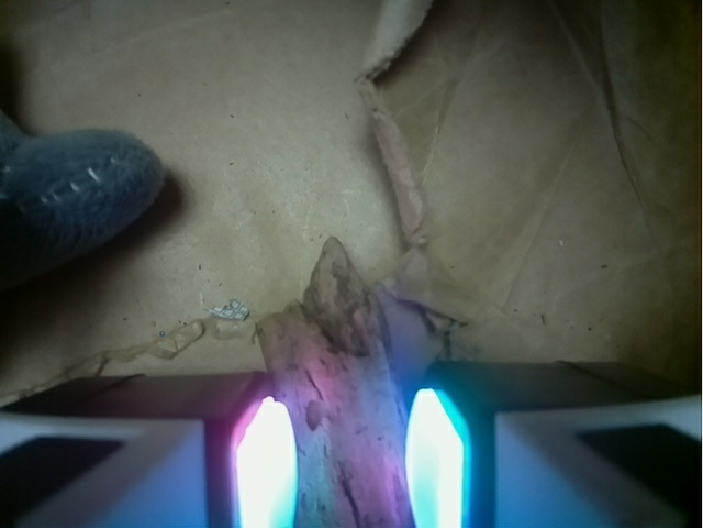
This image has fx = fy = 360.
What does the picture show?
It shows a close view of a rough, wood-like piece between two gripper jaws, over a wrinkled brown paper-like surface with a plush object at the left.
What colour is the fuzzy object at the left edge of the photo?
It is blue-grey.
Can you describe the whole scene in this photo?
A gripper's two jaws, each with a bright glowing inner edge, are on either side of a rough piece of what looks like wood or bark. Below is a creased, torn surface that looks like brown paper. A fuzzy, stitched soft object pokes in from the left.
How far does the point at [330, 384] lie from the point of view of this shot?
6.4 centimeters
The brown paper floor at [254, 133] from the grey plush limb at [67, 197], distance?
3.3 centimeters
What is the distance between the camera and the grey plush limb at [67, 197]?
5.0 centimeters
